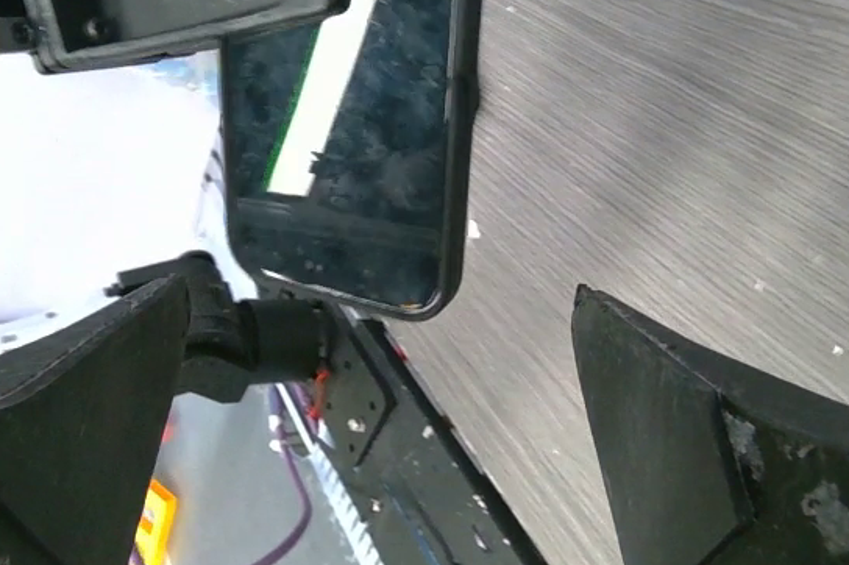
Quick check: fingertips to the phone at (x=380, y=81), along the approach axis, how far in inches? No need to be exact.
2
